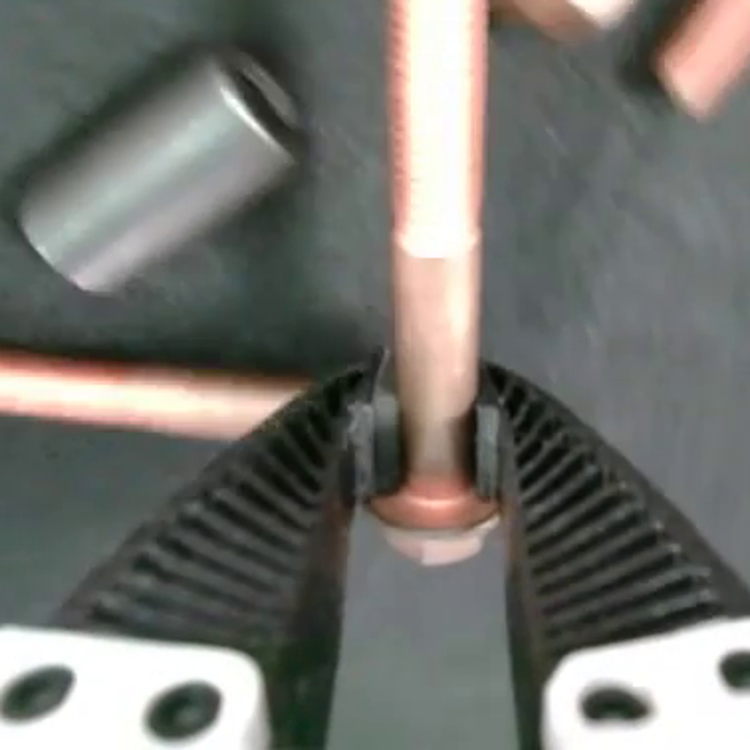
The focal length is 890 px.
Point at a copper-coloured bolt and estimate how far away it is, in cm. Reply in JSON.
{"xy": [437, 195], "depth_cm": 10.2}
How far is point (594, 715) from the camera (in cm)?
7.5
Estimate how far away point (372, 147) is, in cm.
12.6
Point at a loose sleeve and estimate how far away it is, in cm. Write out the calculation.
Position in the image: (159, 171)
Endpoints: (44, 260), (281, 87)
Size in pixels = sqrt((281 - 44)**2 + (260 - 87)**2) = 293 px
Physical size ~ 3.8 cm
Depth = focal length * physical size / size in pixels = 890 * 3.8 / 293 = 11.5 cm
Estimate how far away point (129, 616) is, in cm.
8.2
